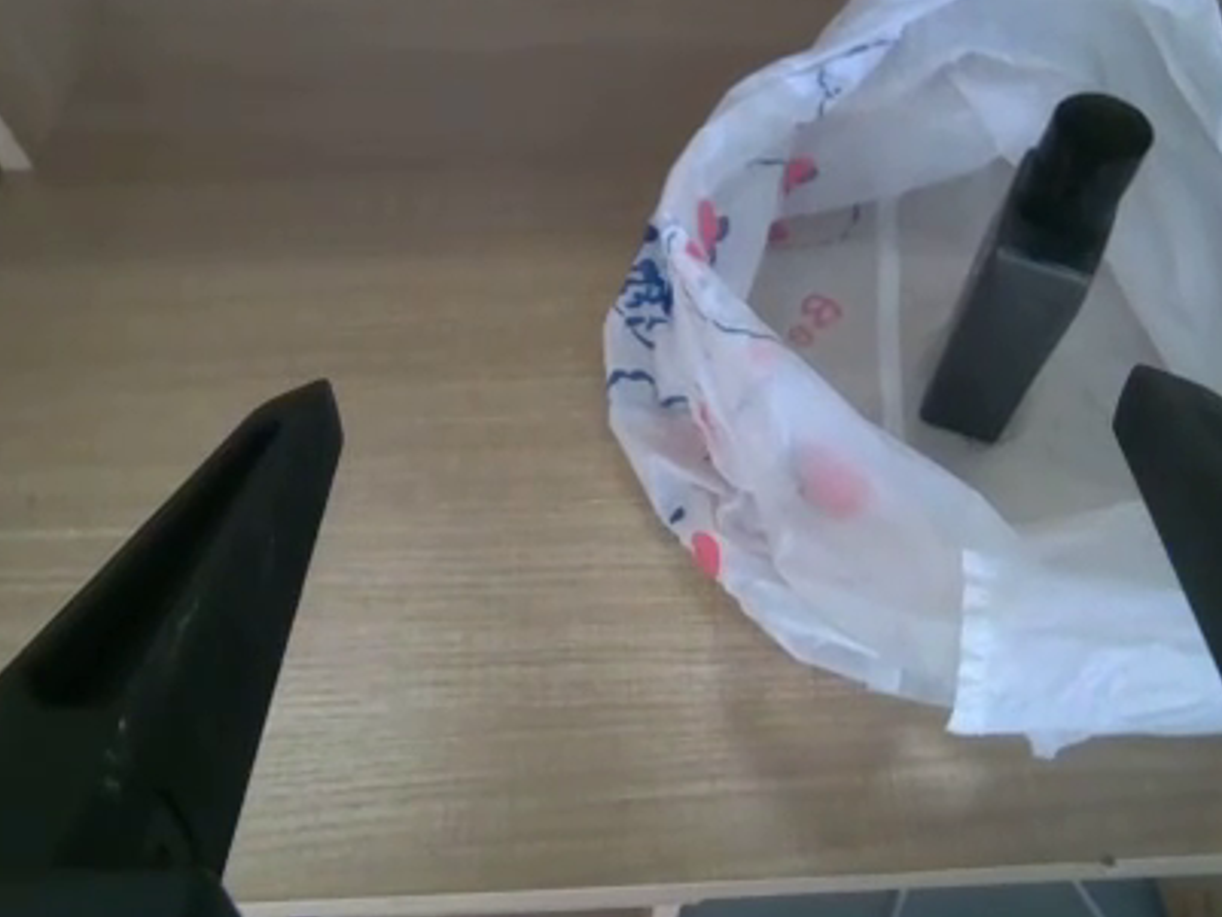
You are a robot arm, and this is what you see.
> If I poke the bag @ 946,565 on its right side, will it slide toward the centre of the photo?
yes
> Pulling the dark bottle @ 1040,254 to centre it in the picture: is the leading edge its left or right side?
left
